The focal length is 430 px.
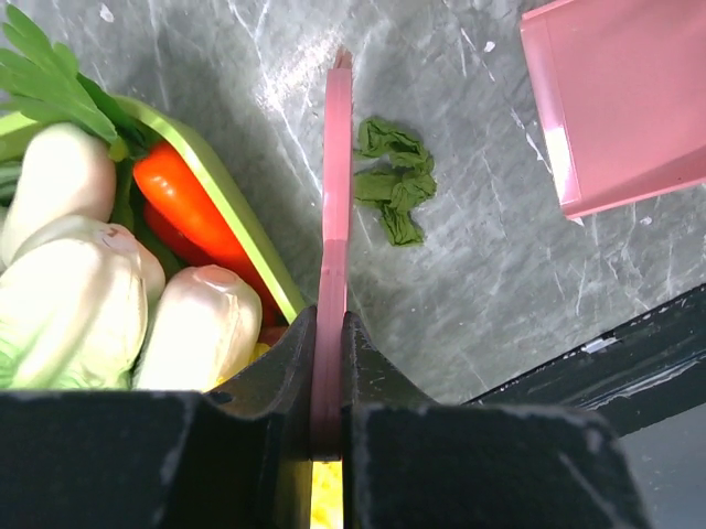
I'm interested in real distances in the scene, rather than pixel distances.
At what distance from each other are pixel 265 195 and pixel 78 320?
161 millimetres

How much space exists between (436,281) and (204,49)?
9.70 inches

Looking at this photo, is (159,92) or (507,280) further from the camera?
(507,280)

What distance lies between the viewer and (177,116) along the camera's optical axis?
1.039 ft

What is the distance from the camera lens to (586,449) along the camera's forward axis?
34mm

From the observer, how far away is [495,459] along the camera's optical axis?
32mm

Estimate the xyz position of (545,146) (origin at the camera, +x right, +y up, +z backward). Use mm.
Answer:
(139, 87, -307)

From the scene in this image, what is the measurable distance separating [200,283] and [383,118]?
0.169 metres

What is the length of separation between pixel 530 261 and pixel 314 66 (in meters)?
0.222

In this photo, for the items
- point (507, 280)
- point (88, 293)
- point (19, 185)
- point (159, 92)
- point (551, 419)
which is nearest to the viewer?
point (551, 419)

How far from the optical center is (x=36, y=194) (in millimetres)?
254

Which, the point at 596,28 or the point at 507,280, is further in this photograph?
the point at 507,280

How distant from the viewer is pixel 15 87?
0.212 metres

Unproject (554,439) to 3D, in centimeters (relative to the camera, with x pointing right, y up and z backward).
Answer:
(1.6, -1.4, -3.4)

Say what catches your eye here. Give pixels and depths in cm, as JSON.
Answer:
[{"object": "green vegetable tray", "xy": [236, 211], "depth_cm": 27.3}, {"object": "paper scraps", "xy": [392, 182], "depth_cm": 30.4}, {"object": "flat pink scraper", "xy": [332, 200], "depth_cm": 15.3}, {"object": "dustpan", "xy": [617, 99], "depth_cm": 28.6}]

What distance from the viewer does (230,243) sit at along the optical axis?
287mm

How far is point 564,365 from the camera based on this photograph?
391mm

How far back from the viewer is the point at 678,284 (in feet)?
1.141
